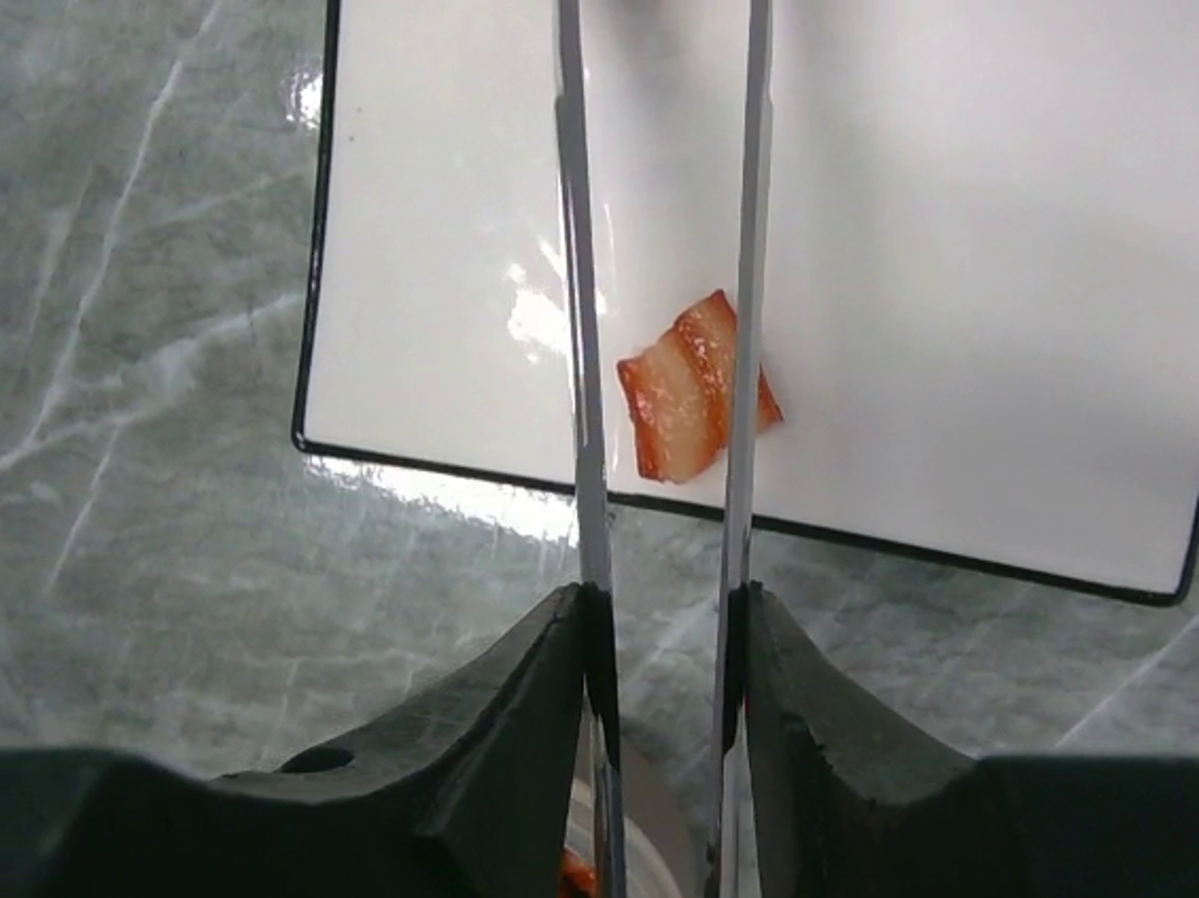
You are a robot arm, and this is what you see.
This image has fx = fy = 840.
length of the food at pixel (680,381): 38 mm
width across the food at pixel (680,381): 25 mm
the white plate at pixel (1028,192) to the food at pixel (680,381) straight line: 88 mm
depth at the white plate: 184 mm
